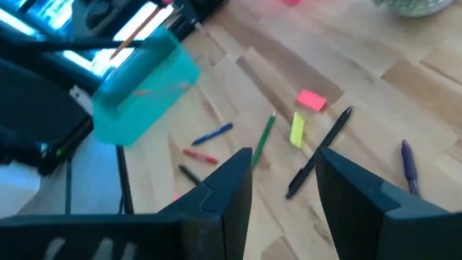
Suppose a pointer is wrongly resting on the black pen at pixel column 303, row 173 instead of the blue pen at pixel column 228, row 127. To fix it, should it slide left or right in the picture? left
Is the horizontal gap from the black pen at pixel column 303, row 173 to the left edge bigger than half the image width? yes
